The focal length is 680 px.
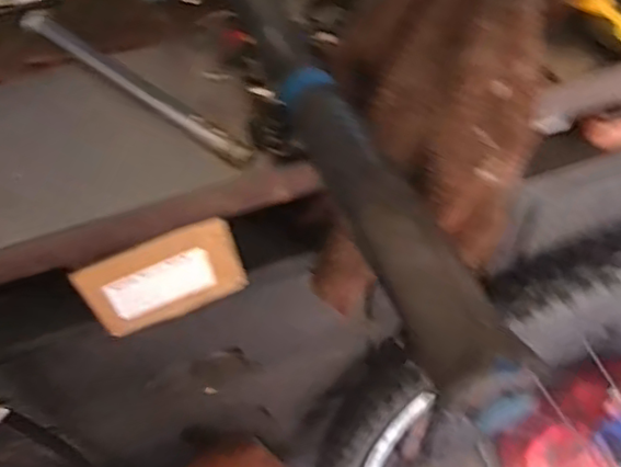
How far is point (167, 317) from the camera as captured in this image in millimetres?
446

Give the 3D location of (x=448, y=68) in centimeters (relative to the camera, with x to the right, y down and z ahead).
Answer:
(6.9, -8.3, 33.4)

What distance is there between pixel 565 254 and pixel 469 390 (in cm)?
35.6

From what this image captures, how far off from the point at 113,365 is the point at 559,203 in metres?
0.368

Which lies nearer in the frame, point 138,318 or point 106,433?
point 138,318

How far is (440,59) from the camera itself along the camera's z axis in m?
0.339

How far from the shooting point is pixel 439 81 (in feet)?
1.098

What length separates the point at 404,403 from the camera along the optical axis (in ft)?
2.143

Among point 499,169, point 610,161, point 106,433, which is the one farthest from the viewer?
point 106,433

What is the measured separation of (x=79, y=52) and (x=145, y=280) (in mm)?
154

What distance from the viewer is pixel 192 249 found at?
399 mm

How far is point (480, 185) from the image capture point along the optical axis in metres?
0.337

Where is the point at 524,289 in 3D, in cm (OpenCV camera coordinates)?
(18.0, 4.6, 57.5)

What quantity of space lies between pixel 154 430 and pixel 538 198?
16.41 inches

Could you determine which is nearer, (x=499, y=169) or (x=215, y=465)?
(x=499, y=169)

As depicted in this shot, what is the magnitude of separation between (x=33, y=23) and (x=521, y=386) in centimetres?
36.3

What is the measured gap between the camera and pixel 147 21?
44.3cm

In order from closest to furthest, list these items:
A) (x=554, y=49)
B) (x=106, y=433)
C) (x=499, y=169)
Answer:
(x=499, y=169) < (x=554, y=49) < (x=106, y=433)

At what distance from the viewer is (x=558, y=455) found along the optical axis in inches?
35.98

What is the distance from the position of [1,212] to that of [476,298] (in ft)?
0.839

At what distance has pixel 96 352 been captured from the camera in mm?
506

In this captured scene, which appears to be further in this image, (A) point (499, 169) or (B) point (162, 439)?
(B) point (162, 439)

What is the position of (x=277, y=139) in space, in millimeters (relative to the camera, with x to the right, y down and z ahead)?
(-17, -50, 354)
